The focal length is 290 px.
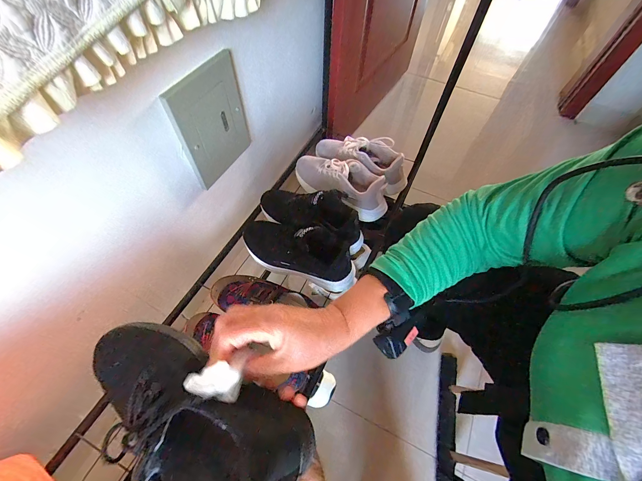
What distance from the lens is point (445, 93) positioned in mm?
619

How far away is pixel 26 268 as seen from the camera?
0.434 meters

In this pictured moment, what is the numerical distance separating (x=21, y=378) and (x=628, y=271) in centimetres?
76.2

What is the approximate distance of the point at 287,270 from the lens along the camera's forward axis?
583mm

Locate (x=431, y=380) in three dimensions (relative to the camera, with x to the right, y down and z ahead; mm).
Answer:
(290, 368, 751)

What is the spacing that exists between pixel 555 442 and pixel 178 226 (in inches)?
27.31

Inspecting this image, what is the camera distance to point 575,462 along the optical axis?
197 millimetres

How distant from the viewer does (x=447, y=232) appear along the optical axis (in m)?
0.344

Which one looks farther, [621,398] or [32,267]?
[32,267]

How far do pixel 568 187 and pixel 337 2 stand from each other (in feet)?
3.136

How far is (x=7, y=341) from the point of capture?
0.424m

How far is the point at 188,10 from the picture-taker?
38.0cm

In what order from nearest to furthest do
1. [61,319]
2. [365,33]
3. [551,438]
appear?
[551,438]
[61,319]
[365,33]

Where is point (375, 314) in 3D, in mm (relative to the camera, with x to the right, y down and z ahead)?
(60, 82, 315)

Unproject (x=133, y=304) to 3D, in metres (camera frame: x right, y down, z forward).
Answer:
(-0.390, 0.133, 0.595)

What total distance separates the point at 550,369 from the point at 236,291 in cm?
46.2

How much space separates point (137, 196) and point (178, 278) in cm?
26.2

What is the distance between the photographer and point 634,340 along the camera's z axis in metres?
0.189

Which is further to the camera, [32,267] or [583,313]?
[32,267]

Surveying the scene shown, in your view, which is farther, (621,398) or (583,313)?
(583,313)

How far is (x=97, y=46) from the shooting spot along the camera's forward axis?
28.3 centimetres

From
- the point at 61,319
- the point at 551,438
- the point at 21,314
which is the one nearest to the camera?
the point at 551,438

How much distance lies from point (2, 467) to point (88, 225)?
1.116ft
